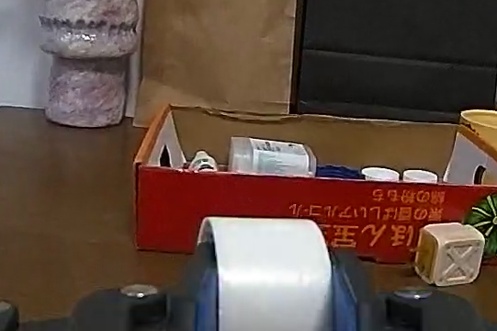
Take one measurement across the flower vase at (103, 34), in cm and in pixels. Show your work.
True span ≈ 12.4 cm
Edges: (43, 32), (137, 36)
Span in the image = √((137 − 43)² + (36 − 32)²) = 94 px
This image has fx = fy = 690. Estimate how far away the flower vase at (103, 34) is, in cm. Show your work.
Depth = focal length × true span / span in the image = 690 × 12.4 / 94 = 91.0 cm
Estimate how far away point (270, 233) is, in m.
0.14
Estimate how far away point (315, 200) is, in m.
0.52
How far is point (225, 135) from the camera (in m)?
0.73
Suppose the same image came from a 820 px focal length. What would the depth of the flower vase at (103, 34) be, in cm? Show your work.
Depth = focal length × true span / span in the image = 820 × 12.4 / 94 = 108.2 cm
